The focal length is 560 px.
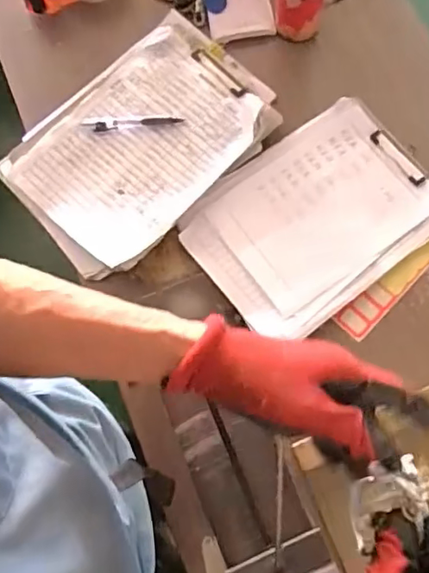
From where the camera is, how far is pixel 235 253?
0.718 meters

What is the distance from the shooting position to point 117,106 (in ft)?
2.505

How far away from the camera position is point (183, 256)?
0.726 meters

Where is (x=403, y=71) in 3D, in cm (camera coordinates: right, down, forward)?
(31.5, -35.8, 91.8)

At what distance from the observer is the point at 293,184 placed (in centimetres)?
73.0

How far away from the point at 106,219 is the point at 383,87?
0.537 m

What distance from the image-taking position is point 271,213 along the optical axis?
72.2cm

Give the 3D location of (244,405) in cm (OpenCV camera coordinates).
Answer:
(2.0, 7.3, 35.1)

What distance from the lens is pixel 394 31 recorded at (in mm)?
889

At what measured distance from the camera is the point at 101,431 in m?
0.546

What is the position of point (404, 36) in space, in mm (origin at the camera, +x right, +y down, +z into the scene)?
(307, -402, 889)

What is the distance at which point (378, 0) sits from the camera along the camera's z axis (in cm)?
86.6

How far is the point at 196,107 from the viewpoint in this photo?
29.58 inches
